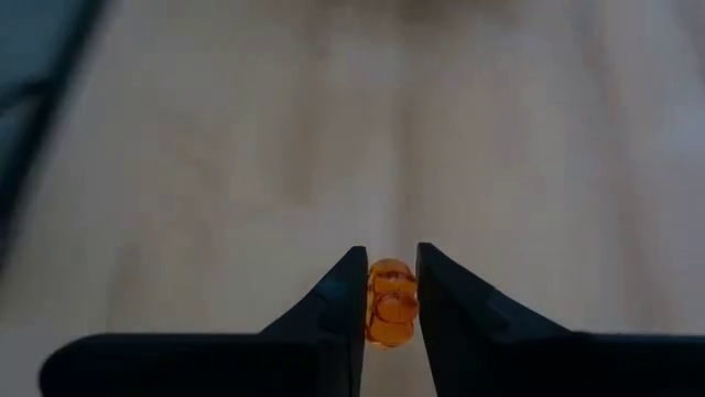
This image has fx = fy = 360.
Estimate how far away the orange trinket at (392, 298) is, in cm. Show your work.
Physical size ~ 2.4 cm
Edge pixels: (390, 348), (394, 260)
Size in the image = sqrt((394 - 390)**2 + (348 - 260)**2) = 88 px
Distance from the camera = focal length * physical size / size in the image = 360 * 2.4 / 88 = 9.8 cm
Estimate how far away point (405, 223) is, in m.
0.185
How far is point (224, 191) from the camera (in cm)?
18.8
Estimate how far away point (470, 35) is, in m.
0.235
